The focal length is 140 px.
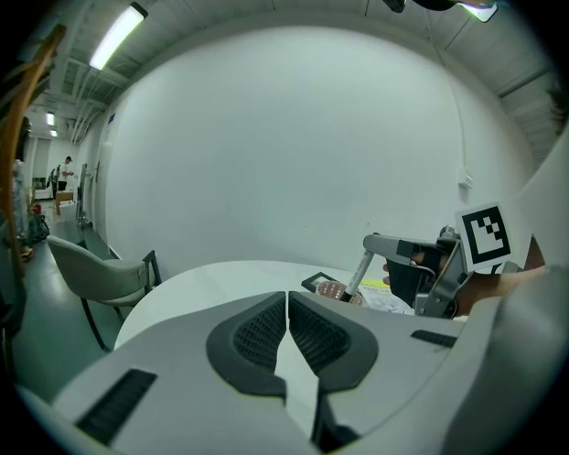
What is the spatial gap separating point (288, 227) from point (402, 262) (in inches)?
18.13

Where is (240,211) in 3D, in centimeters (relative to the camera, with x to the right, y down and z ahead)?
(-20.2, -7.5, 61.0)

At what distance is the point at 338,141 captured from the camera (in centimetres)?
49.0

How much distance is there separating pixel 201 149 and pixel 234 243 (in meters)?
0.53

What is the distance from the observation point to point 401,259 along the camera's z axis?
0.457 feet

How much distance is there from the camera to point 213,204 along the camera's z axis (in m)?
0.64

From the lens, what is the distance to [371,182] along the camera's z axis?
48.9cm

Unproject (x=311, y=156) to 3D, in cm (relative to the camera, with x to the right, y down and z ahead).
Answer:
(10.9, -29.1, 51.9)

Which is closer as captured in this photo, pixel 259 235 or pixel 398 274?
pixel 398 274

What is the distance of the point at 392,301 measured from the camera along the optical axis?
1.124ft

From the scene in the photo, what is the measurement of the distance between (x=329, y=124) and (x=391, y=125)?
0.930 feet

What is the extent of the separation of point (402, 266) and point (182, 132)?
1.11 m

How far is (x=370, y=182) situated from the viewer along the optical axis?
0.49m

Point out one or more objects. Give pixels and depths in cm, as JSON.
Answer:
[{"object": "marker", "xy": [359, 272], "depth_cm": 19.8}, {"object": "holder", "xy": [335, 292], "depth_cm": 26.1}]

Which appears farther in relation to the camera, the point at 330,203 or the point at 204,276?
the point at 330,203

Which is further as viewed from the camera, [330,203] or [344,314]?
[330,203]

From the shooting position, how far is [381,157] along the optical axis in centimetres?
46.4

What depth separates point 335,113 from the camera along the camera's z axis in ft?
1.54
